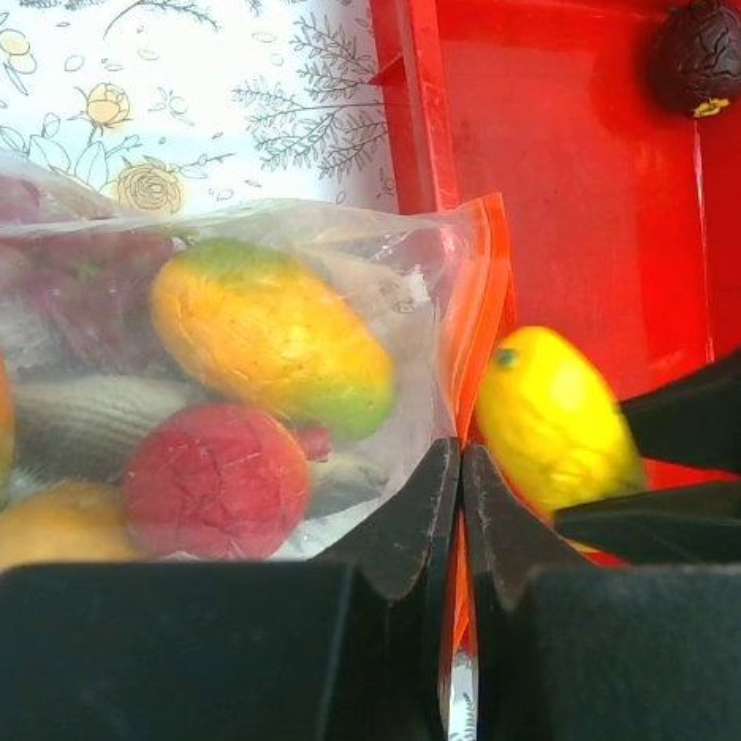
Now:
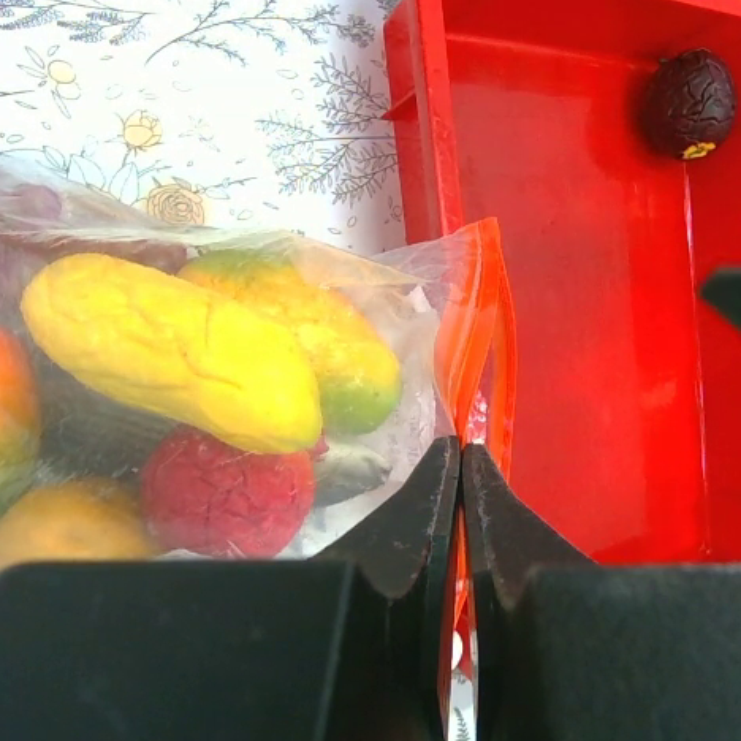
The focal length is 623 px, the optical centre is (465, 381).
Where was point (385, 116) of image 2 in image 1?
[373, 81]
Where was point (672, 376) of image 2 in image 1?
[682, 346]
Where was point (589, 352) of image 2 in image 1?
[596, 326]
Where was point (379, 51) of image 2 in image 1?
[363, 9]
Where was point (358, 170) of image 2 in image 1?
[346, 141]
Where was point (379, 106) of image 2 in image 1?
[366, 70]
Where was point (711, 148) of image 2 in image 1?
[724, 104]
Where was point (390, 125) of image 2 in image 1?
[378, 91]
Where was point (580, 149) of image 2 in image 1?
[583, 110]
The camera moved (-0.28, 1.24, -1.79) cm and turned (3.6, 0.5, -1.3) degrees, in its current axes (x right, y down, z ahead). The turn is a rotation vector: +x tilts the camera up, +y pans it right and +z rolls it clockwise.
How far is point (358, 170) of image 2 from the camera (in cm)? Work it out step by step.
In image 1: (346, 141)
Lens distortion: small
Without the rotation = (346, 141) rotated by (-3.6, -0.5, 1.3) degrees = (348, 182)
Parallax in y = 182 - 170 = 12 px
Pixels from centre = 182 - 381 = -199 px
Depth = (focal length · move down - pixels from centre · move ahead) / parallax = (623 · 1.24 - (-199) · (-1.79)) / 12 = (772.52 - 356.21) / 12 = 416.31 / 12 = 34.7 cm
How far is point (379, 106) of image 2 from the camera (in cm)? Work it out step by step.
In image 1: (366, 70)
Lens distortion: small
Without the rotation = (366, 70) rotated by (-3.6, -0.5, 1.3) degrees = (370, 115)
Parallax in x = 370 - 379 = -9 px, too small to triangulate
Depth ≈ 36.1 cm
